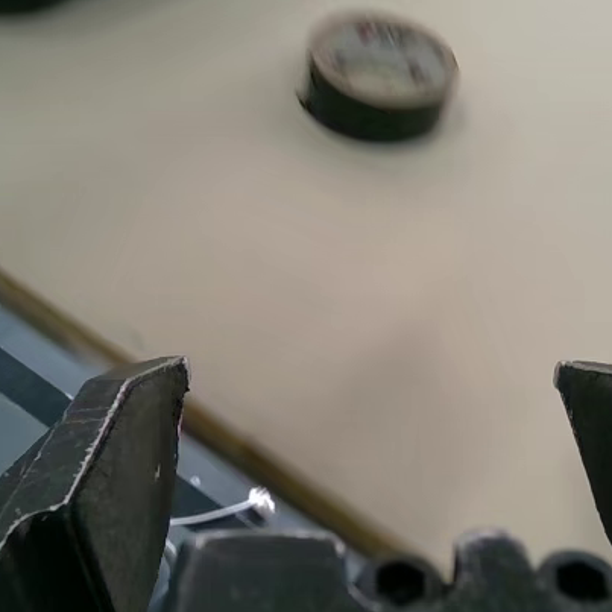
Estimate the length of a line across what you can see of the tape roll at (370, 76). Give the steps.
Actual size ~ 5.0 cm
Edges: (306, 61), (449, 96)
Size in pixels = sqrt((449 - 306)**2 + (96 - 61)**2) = 147 px
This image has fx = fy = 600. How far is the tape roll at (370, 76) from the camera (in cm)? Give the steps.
Distance = focal length * actual size / size in pixels = 600 * 5.0 / 147 = 20.4 cm
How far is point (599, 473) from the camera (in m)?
0.09
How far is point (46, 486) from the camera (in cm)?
6.0
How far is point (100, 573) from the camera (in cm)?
6.2
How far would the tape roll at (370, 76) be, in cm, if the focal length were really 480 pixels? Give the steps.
Distance = focal length * actual size / size in pixels = 480 * 5.0 / 147 = 16.3 cm
